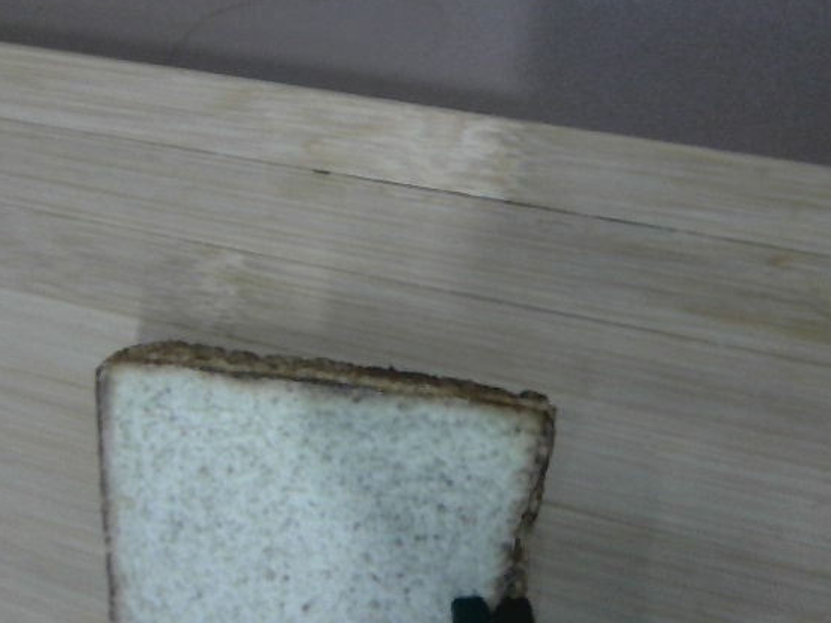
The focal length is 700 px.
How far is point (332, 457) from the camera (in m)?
0.145
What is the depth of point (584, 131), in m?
0.153
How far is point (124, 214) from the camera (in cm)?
17.9
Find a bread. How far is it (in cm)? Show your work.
Location: (278, 487)
Edges: (103, 482), (542, 482)
Span in pixels = 542 - 103 = 439 px
True span ≈ 9.6 cm
Distance = focal length * true span / span in pixels = 700 * 9.6 / 439 = 15.3 cm
